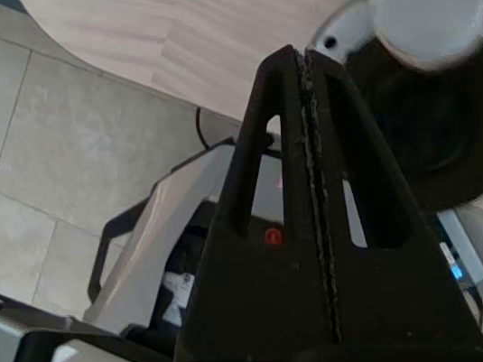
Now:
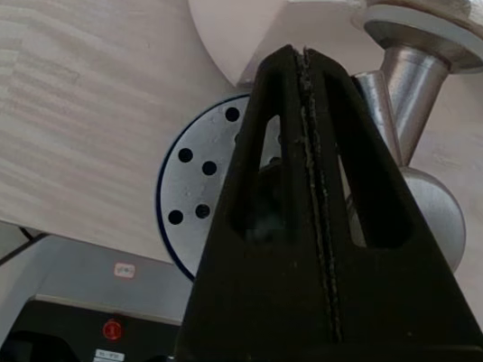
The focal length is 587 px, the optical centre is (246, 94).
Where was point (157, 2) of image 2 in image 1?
out of view
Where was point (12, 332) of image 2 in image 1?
[188, 227]
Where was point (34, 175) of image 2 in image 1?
[201, 60]
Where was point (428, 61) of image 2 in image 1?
out of view
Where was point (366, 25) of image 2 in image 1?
out of view
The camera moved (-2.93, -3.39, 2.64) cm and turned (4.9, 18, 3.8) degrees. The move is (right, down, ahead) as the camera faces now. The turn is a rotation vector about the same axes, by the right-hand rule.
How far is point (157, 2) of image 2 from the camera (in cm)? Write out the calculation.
In image 1: out of view, so can't triangulate
Depth: about 38.0 cm
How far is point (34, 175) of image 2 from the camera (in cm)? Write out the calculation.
In image 1: (201, 60)
Lens distortion: small
With the camera's turn undone = (201, 60) rotated by (-4.9, -18, -3.8) degrees = (4, 120)
Disparity in y = 120 - 175 = -55 px
Pixels from centre = 120 - 94 = 26 px
Depth = (focal length * move down - pixels from centre * move ahead) / disparity = (587 * (-3.39) - 26 * 2.64) / (-55) = (-1989.93 - 68.64) / (-55) = -2058.57 / (-55) = 37.4 cm
